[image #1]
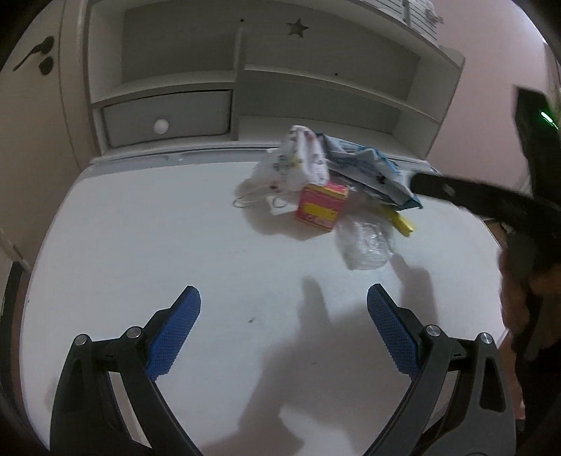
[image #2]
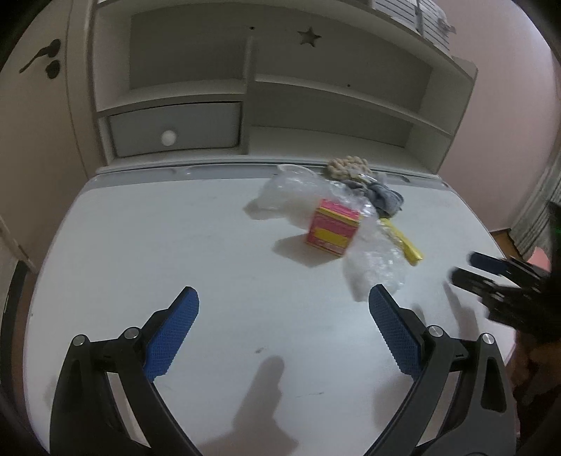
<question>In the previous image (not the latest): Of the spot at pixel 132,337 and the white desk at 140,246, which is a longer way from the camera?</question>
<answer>The white desk at 140,246 sits farther back.</answer>
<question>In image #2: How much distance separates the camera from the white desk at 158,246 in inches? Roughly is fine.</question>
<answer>The depth is 8 inches.</answer>
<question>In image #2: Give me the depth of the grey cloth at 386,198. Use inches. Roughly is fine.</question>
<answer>Roughly 10 inches.</answer>
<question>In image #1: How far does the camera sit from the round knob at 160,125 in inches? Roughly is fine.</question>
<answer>Its depth is about 11 inches.</answer>
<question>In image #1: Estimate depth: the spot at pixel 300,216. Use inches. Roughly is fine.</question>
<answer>The depth is 9 inches.</answer>
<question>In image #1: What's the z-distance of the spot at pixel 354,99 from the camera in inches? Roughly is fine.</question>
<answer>Estimated at 18 inches.</answer>
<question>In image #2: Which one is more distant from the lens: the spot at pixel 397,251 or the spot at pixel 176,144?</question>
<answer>It's the spot at pixel 176,144.</answer>
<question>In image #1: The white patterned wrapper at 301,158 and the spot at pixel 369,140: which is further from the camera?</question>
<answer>I think the spot at pixel 369,140.</answer>
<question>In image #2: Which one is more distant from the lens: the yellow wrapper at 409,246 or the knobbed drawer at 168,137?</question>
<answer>the knobbed drawer</answer>
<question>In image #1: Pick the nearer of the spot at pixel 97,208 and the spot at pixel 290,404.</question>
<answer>The spot at pixel 290,404 is closer to the camera.</answer>
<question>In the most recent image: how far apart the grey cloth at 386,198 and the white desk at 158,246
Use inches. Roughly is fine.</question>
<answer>They're about 11 inches apart.</answer>
